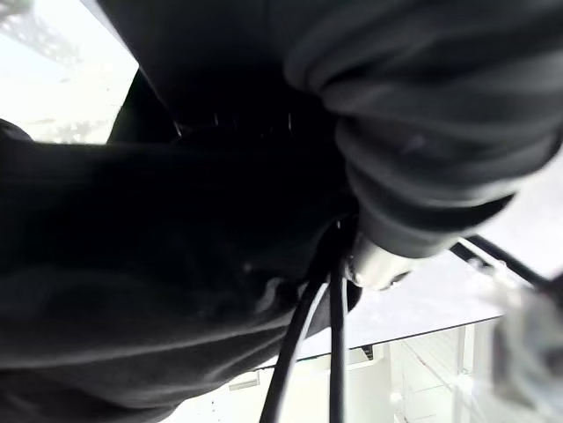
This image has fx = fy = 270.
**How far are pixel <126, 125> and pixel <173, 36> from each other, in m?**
0.096 m.

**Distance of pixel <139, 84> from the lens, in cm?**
17.4 cm.

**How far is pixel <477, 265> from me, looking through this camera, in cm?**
29.2 cm.

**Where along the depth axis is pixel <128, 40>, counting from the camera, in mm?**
110 mm.

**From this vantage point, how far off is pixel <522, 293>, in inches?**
8.2 in.

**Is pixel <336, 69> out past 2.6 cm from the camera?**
Yes.

